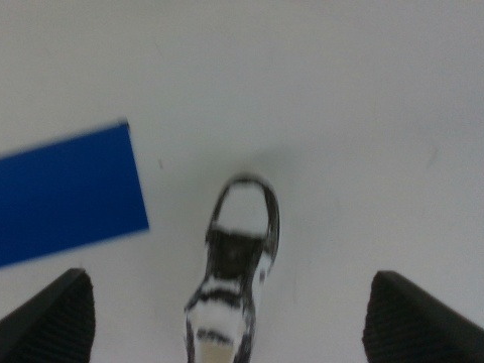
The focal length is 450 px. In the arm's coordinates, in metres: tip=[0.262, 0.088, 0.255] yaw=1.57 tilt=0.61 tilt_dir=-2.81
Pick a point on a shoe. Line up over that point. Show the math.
Shoe: pixel (234, 271)
Going straight down, the gripper lands at: (280, 293)
Offset right in the image: about -0.025 m
Offset up in the image: about 0.014 m
Image right, in the arm's axes = (cos(yaw), sin(yaw)) = (cos(1.57), sin(1.57)) = (0.001, 1.000)
Image up, in the arm's axes = (-sin(yaw), cos(yaw)) = (-1.000, 0.001)
Move = offset right * image right + offset up * image up = -0.025 * (0.001, 1.000) + 0.014 * (-1.000, 0.001) = (-0.014, -0.025) m
New position = tip + move = (0.262, 0.088) + (-0.014, -0.025) = (0.248, 0.063) m
Length of the move = sqrt((-0.014)^2 + (-0.025)^2) = 0.029 m
Already lined up (within 0.02 m)? 0.029 >= 0.02, so no
